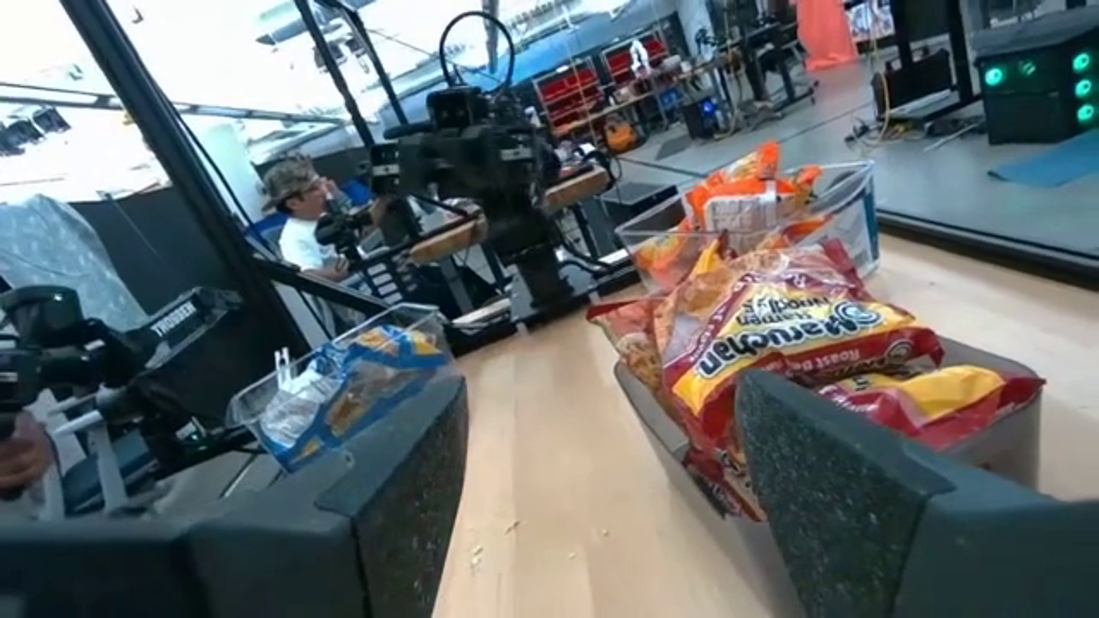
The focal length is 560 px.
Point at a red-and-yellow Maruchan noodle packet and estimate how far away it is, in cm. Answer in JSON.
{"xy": [777, 315], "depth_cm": 27.8}
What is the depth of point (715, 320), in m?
0.299
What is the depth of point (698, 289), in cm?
33.0
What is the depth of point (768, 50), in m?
5.476
